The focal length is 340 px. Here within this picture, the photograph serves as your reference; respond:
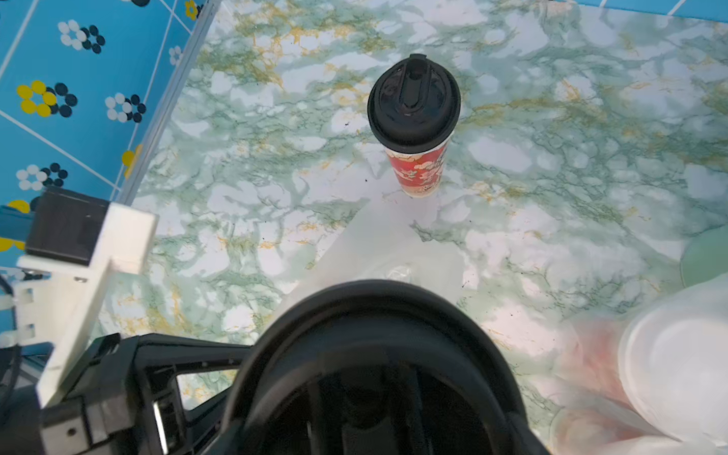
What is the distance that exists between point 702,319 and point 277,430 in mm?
292

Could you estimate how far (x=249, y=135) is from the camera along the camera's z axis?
553 mm

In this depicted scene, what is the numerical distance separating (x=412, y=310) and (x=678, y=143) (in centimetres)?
54.0

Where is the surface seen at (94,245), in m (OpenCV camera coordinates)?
(-0.122, 0.008, 0.152)

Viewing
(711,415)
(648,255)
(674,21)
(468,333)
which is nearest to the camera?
(468,333)

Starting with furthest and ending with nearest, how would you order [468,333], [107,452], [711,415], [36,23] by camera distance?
[36,23]
[711,415]
[107,452]
[468,333]

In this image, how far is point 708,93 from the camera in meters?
0.456

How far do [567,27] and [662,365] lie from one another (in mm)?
461

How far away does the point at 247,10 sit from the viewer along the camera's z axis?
2.033 ft

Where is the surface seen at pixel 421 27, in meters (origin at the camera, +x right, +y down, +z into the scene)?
(0.090, -0.293, 0.553)

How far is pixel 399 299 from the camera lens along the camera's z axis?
9.2cm

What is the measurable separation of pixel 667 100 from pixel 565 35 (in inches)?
6.19

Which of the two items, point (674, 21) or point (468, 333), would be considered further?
point (674, 21)

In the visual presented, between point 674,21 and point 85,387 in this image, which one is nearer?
point 85,387

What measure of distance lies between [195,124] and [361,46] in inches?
11.76

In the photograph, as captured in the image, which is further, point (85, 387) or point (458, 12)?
point (458, 12)

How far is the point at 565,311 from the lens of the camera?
0.415 meters

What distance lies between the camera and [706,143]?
44.1cm

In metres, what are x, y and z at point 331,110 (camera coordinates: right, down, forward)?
(-0.051, -0.169, 0.540)

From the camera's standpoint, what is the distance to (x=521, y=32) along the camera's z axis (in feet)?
1.712

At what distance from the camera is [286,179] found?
52.3 cm

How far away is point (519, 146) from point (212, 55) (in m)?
0.527

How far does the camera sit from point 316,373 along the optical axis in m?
0.076
